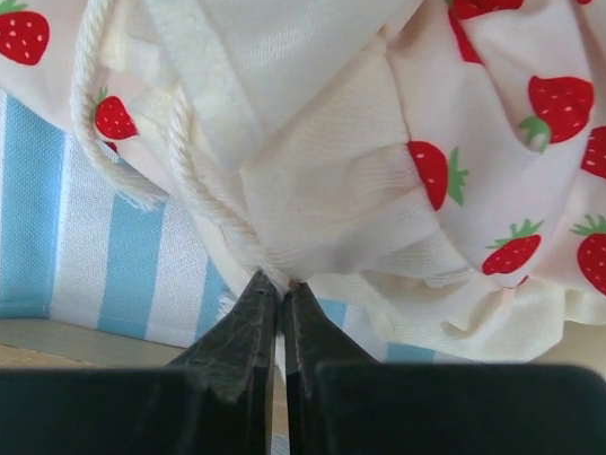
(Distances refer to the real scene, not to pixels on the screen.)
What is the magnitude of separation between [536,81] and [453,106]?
19 mm

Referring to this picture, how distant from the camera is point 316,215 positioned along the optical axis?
0.378 feet

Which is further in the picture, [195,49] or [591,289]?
[591,289]

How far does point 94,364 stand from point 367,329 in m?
0.103

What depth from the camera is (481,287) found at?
14.2cm

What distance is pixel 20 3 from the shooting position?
0.115 metres

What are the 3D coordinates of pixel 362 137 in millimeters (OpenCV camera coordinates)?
(13, -20, 107)

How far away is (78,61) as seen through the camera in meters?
0.116

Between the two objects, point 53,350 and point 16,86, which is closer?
point 16,86

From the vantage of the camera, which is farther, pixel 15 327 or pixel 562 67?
pixel 15 327

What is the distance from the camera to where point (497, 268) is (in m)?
0.128

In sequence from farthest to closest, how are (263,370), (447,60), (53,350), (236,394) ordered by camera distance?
(53,350) > (447,60) > (263,370) > (236,394)

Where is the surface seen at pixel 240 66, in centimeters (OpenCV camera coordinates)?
(-1.2, -3.1, 9.4)

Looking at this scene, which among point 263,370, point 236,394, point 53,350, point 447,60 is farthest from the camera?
point 53,350

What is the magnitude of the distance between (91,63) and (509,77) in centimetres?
9.6

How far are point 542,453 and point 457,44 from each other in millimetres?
89

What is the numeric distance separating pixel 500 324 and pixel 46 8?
0.153m

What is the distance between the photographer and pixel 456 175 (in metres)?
0.112

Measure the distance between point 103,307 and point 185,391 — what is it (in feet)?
0.578

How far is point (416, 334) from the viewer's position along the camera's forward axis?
0.564 ft

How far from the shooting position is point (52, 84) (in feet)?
0.420

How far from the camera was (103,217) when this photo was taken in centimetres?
18.7

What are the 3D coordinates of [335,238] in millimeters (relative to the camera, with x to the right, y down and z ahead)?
(8, 3, 118)
